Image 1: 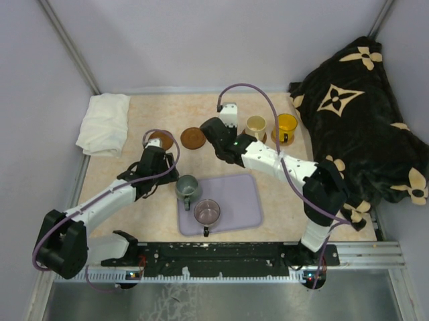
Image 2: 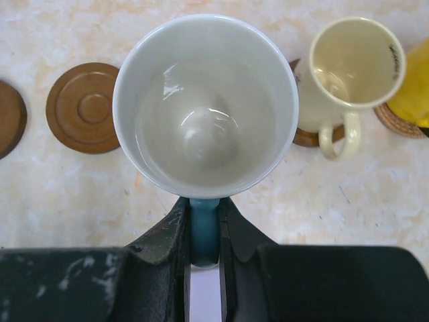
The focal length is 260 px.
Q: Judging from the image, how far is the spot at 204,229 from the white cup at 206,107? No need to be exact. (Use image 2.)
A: Roughly 3 inches.
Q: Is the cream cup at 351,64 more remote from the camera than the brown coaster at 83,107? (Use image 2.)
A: Nope
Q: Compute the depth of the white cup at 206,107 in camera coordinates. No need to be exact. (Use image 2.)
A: It's about 6 inches away.
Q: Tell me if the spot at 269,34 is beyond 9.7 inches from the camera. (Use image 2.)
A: Yep
